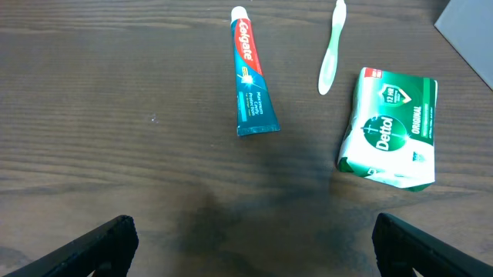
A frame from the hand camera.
Q: Sideways, where's the green-and-white toothbrush compared to the fingertips?
A: Right by 7.4 cm.
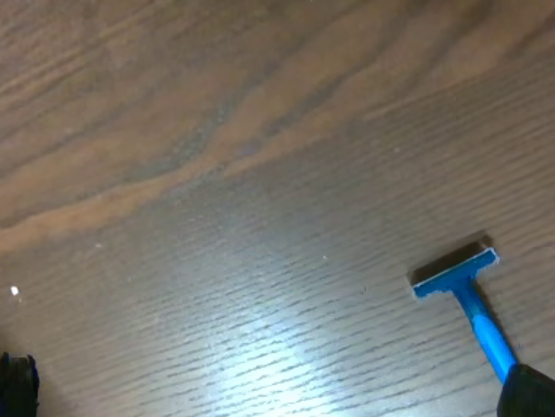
Q: Sideways, where's the blue razor compared to the fingertips?
A: Right by 8.8 cm.
